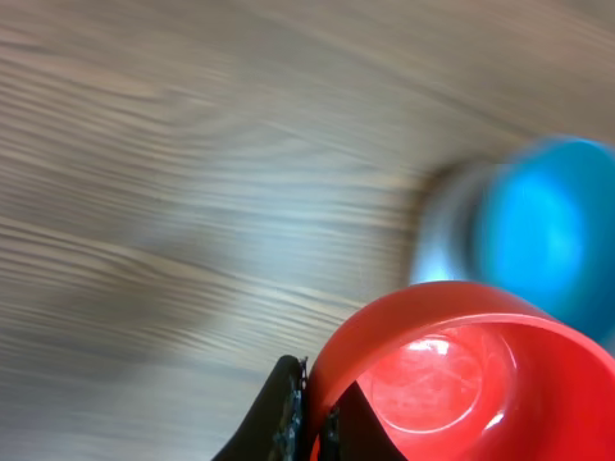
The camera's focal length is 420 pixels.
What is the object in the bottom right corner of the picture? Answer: A red plastic cup
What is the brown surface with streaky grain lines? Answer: It is a wooden or wood-look surface, such as a tabletop or floor.
What's the camera depth reading for the spot at x=473, y=377? (Unit: centimetres) Tell me briefly. Answer: Maybe 10.5 centimeters.
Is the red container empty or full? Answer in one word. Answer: Empty
